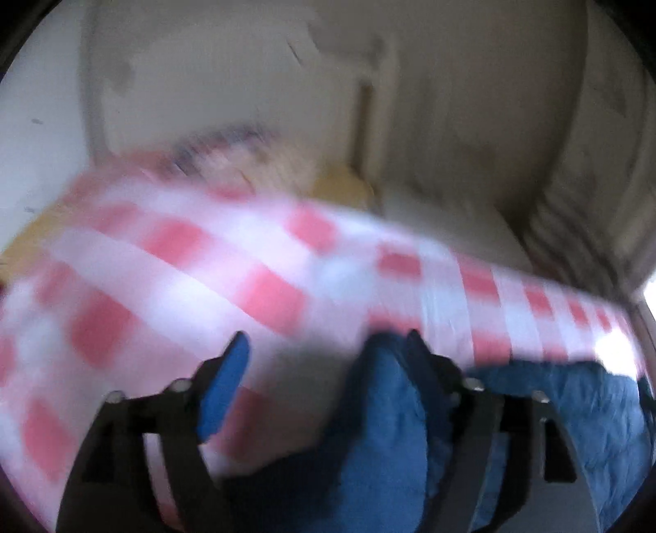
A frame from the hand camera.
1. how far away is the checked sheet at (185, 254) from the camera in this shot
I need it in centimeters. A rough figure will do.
23
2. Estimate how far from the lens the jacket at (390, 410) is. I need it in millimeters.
139
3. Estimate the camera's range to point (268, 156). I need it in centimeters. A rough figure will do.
76
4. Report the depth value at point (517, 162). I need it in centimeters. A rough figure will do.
75
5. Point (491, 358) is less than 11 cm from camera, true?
no
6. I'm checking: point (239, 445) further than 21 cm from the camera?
no
